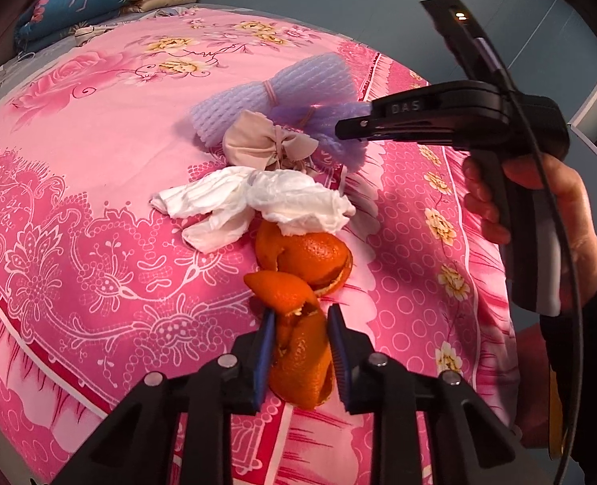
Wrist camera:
How far off is the point at (327, 214) from whoever took this picture? 13.1 centimeters
The point at (106, 318) and the point at (140, 295): distance? 2.7 centimeters
Is the point at (106, 318) nearer the camera than the point at (215, 74) is? Return a boolean. true
I'd like to know how much farther the point at (236, 192) is than the point at (311, 435) from where the camera is. 5.1 centimeters
Quick one: depth of the point at (140, 295)? 12.4 centimeters
At what distance from the camera does the point at (228, 290) appear? 14.5 centimeters
